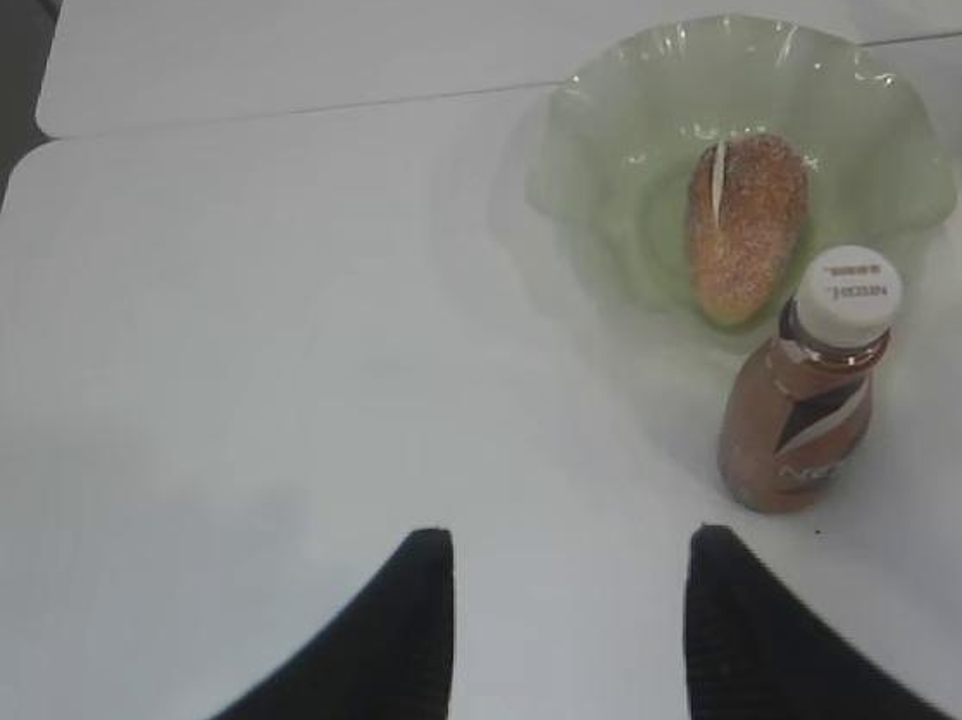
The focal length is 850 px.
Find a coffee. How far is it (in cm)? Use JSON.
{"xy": [811, 395], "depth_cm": 31.3}
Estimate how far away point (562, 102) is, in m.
0.482
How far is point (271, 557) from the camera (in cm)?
41.8
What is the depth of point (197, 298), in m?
0.497
